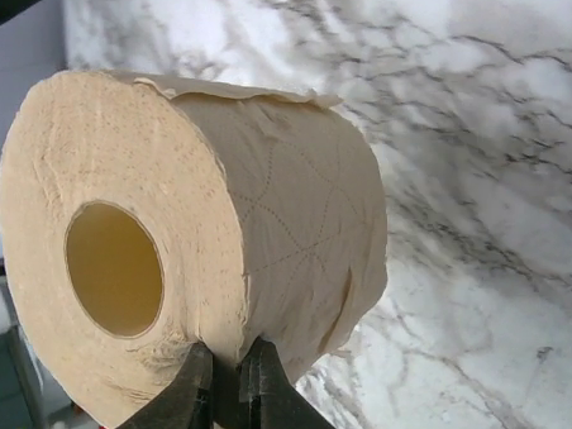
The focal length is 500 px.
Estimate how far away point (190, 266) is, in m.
0.129
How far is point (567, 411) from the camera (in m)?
0.237
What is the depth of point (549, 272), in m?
0.224
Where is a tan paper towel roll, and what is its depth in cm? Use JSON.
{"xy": [177, 211], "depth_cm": 12.6}
